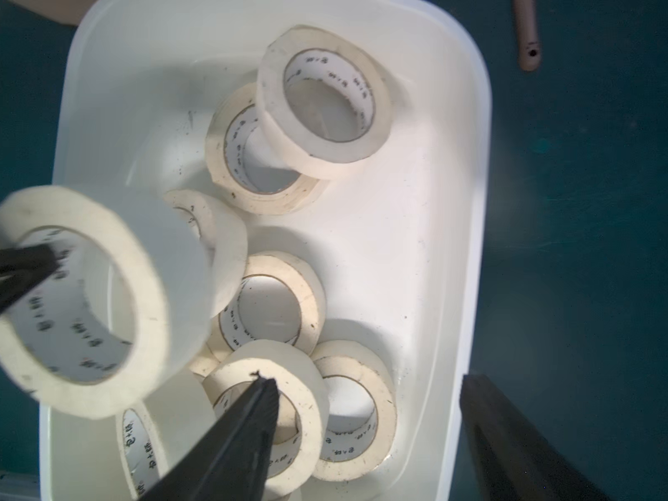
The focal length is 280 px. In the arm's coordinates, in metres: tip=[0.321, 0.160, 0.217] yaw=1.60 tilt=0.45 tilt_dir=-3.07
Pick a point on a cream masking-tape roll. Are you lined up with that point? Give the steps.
Cream masking-tape roll: pixel (83, 371)
Spot straight below the gripper: (366, 290)
Offset right in the image ≈ -0.155 m
Offset up in the image ≈ -0.018 m
Image right, in the arm's axes = (cos(yaw), sin(yaw)) = (cos(1.60), sin(1.60)) = (-0.029, 1.000)
Image up, in the arm's axes = (-sin(yaw), cos(yaw)) = (-1.000, -0.029)
Move = offset right × image right + offset up × image up = -0.155 × (-0.029, 1.000) + (-0.018) × (-1.000, -0.029) = (0.022, -0.154) m
New position = tip + move = (0.321, 0.160) + (0.022, -0.154) = (0.343, 0.006) m
Length of the move = √(0.022² + (-0.154)²) = 0.156 m
Lined up (within 0.02 m)? 0.156 ≥ 0.02, so no
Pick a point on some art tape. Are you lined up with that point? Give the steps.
Art tape: pixel (234, 124)
Spot straight below the gripper: (366, 290)
Offset right in the image ≈ -0.129 m
Offset up in the image ≈ 0.152 m
Image right, in the arm's axes = (cos(yaw), sin(yaw)) = (cos(1.60), sin(1.60)) = (-0.029, 1.000)
Image up, in the arm's axes = (-sin(yaw), cos(yaw)) = (-1.000, -0.029)
Move = offset right × image right + offset up × image up = -0.129 × (-0.029, 1.000) + 0.152 × (-1.000, -0.029) = (-0.148, -0.133) m
New position = tip + move = (0.321, 0.160) + (-0.148, -0.133) = (0.173, 0.027) m
Length of the move = √((-0.148)² + (-0.133)²) = 0.199 m
Lined up (within 0.02 m)? 0.199 ≥ 0.02, so no
